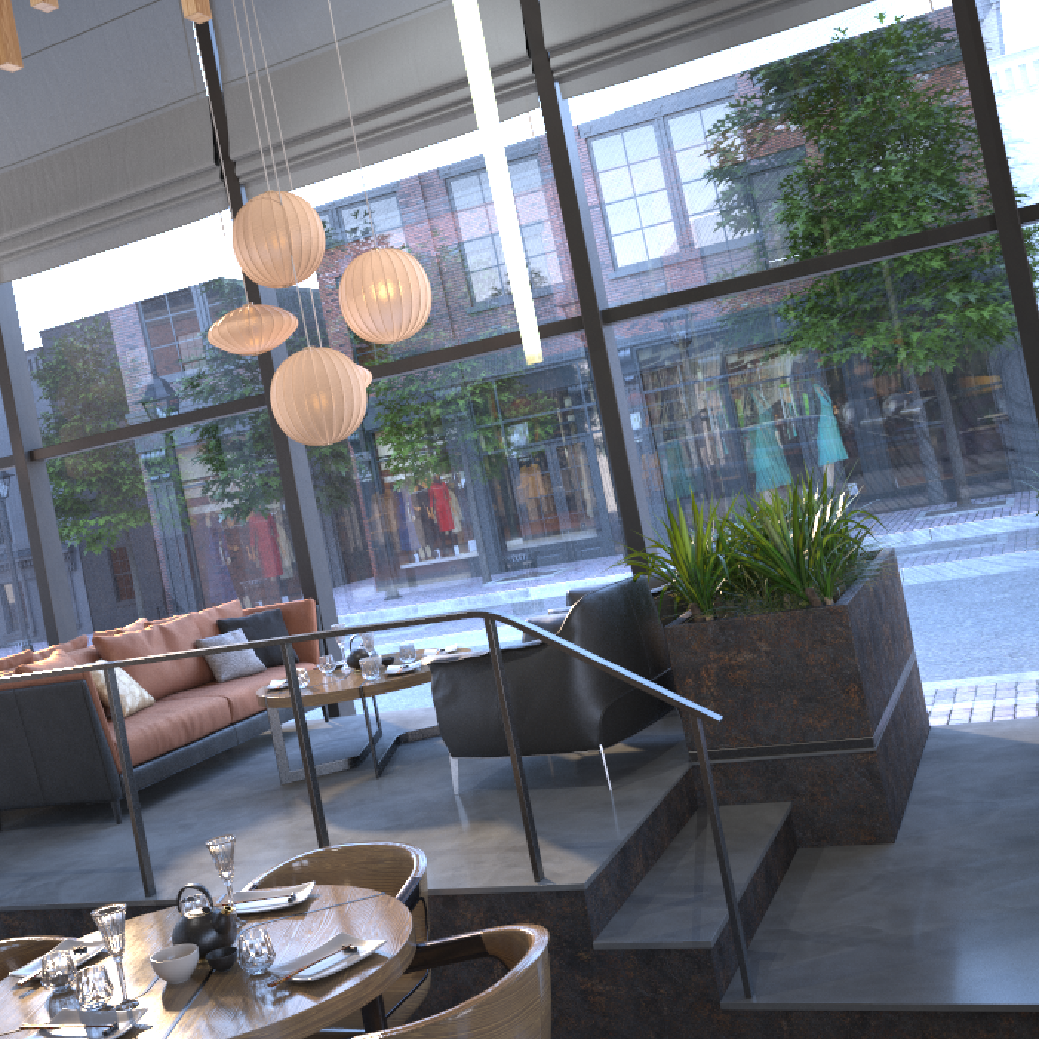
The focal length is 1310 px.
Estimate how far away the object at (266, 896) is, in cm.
360.6
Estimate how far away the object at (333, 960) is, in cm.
301.9
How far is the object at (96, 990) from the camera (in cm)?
305.0
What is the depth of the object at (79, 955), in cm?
340.0
